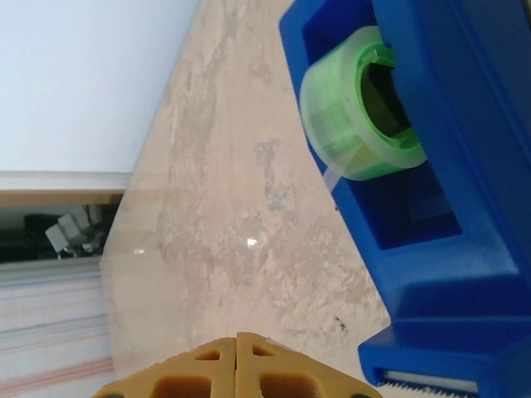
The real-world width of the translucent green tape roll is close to 1.1 inches.
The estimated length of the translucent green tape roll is 1.7 inches.
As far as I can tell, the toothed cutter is 3.9 inches from the camera.
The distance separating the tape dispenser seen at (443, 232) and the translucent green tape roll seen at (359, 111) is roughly 1.8 inches.
